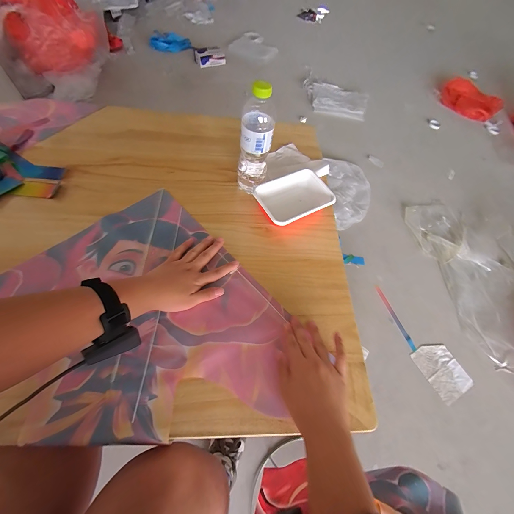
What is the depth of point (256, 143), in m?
0.438
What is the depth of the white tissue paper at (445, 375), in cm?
91.8
